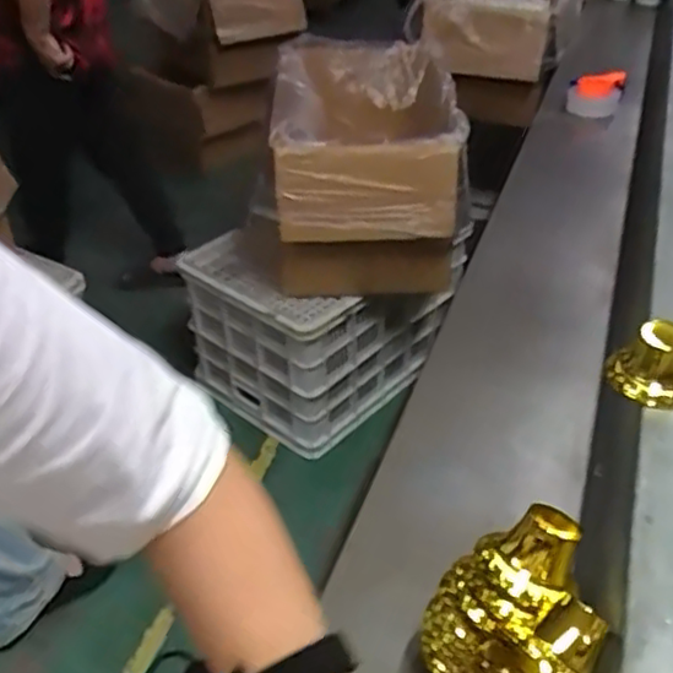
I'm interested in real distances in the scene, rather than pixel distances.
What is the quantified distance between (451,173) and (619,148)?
47.7 centimetres

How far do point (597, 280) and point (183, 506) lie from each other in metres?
1.150

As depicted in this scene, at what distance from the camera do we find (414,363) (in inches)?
87.59

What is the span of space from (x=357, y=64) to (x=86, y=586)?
54.14 inches

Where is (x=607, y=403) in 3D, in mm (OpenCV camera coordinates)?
(360, 90, 1006)

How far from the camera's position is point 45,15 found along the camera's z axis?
1919 mm

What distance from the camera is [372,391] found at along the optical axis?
2025 millimetres

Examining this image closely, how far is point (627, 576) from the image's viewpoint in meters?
0.632

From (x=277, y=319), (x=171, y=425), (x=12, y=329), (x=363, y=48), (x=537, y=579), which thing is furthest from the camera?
(x=363, y=48)

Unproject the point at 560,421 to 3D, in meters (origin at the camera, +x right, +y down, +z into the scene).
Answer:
(0.313, 0.118, 1.056)

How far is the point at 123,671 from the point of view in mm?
1511

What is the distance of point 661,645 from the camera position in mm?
579

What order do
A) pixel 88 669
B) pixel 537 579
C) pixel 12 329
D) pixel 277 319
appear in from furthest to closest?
1. pixel 277 319
2. pixel 88 669
3. pixel 537 579
4. pixel 12 329

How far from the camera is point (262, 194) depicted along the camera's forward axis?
1.647 m

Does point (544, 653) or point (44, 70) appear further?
point (44, 70)

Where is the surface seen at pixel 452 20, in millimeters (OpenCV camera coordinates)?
(351, -953, 2298)

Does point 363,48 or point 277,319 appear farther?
point 363,48

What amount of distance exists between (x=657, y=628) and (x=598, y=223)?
1053 millimetres

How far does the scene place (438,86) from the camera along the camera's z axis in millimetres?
1844

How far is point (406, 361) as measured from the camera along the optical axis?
7.122 ft

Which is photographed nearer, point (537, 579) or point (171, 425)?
point (171, 425)

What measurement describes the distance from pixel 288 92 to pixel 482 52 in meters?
0.814

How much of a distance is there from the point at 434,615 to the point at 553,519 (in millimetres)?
157
